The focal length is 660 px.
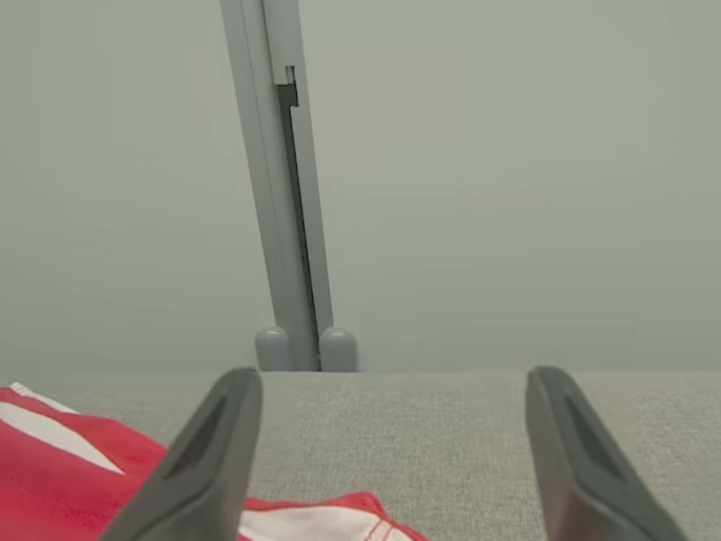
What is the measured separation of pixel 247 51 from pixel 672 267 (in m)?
0.45

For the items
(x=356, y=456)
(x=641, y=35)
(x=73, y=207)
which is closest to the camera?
(x=356, y=456)

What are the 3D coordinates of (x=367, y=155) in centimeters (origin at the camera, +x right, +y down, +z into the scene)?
(0.6, -10.9, 63.5)

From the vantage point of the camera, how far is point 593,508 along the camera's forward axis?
77 mm

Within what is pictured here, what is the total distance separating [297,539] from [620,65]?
527 mm

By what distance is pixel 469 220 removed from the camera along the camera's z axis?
0.64 metres

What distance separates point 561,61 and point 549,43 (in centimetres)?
1.9

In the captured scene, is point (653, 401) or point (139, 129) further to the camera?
point (139, 129)

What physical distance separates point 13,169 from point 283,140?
0.932ft

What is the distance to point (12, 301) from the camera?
75.3 centimetres

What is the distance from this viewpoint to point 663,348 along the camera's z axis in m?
0.66

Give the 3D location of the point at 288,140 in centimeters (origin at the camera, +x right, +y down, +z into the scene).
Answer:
(-7.1, -12.6, 65.8)

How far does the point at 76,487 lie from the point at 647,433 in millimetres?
248

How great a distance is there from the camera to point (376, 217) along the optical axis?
0.66 metres

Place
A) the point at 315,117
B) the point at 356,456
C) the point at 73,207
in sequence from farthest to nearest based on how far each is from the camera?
1. the point at 73,207
2. the point at 315,117
3. the point at 356,456

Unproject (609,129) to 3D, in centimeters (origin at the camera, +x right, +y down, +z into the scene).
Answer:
(22.3, -12.5, 59.1)

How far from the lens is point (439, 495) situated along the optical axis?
265 mm

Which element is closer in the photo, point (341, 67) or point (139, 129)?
point (341, 67)

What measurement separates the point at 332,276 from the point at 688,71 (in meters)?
0.38

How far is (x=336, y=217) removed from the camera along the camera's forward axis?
0.66 meters

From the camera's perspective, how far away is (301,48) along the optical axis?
611mm

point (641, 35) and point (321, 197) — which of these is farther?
point (321, 197)

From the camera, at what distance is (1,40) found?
0.65 meters
